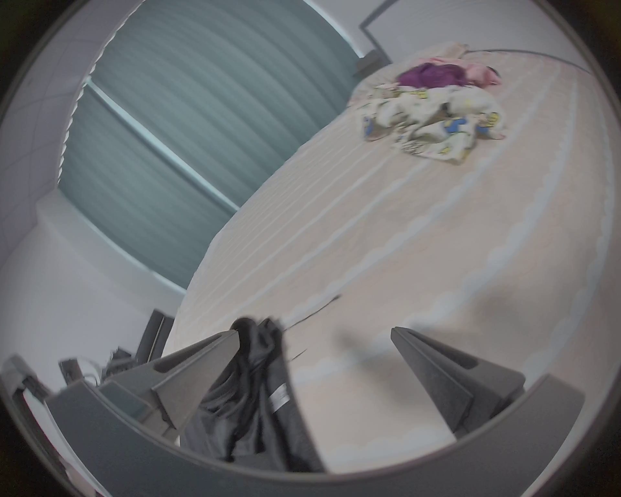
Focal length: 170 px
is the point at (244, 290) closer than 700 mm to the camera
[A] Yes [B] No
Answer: A
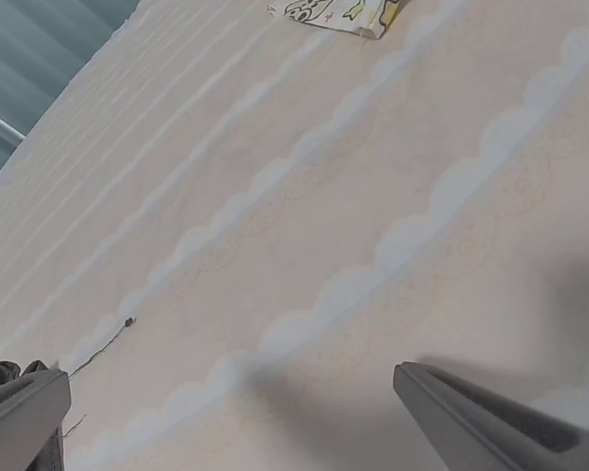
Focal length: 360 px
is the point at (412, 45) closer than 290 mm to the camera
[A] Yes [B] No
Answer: A
